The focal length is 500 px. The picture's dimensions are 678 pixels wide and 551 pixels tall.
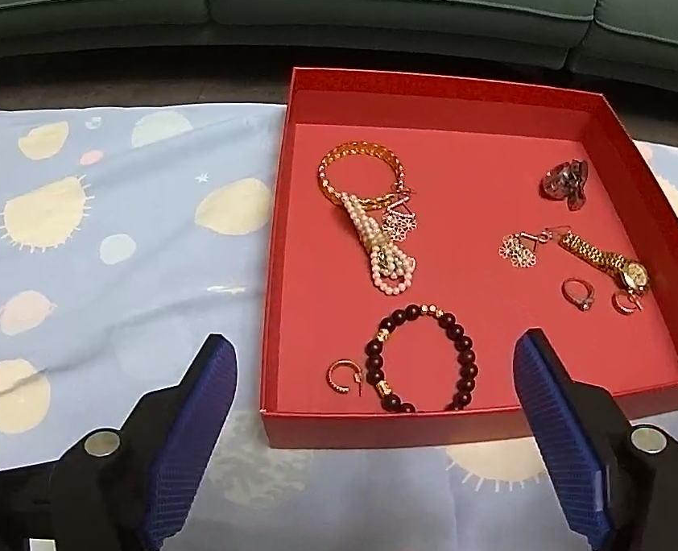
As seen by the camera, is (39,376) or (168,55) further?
(168,55)

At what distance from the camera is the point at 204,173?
0.324m

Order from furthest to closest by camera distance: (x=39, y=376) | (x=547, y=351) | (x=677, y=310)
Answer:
(x=677, y=310) > (x=39, y=376) > (x=547, y=351)

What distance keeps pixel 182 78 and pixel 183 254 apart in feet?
3.047

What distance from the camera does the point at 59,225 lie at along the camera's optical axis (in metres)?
0.289

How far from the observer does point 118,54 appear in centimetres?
111.4

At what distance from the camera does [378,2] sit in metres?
0.728

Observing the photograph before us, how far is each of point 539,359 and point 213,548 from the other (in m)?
0.169

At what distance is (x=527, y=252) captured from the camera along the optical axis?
295 millimetres

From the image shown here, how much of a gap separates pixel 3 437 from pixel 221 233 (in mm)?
175

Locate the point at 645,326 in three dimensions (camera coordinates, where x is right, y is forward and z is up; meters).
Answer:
(0.185, 0.264, -0.036)

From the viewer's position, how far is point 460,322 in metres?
0.266

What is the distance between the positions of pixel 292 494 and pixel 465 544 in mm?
80

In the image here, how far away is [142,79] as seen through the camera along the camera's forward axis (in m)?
1.053

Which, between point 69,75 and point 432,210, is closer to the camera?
point 432,210

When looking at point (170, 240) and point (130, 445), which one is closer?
point (130, 445)

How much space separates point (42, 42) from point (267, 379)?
97.6 cm

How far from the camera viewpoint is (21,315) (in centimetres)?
25.0

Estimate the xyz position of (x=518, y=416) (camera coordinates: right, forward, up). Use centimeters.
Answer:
(7.3, 19.3, -6.0)

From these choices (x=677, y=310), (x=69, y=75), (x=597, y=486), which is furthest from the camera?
(x=69, y=75)

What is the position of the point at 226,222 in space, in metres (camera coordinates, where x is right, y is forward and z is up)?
(-0.068, 0.297, 0.031)

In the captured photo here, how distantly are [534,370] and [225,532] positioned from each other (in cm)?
16.3

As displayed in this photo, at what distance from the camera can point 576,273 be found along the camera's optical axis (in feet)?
0.943
